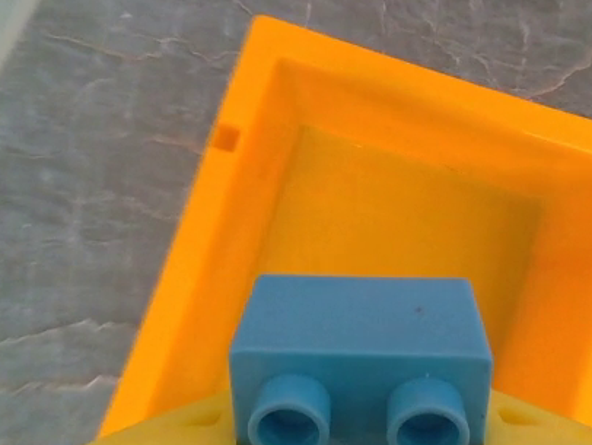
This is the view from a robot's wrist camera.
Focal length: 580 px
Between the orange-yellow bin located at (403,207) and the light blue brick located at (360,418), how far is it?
15.9 cm
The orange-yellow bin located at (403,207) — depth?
22.0 cm
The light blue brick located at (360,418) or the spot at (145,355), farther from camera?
The spot at (145,355)
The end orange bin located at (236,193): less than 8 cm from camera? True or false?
False
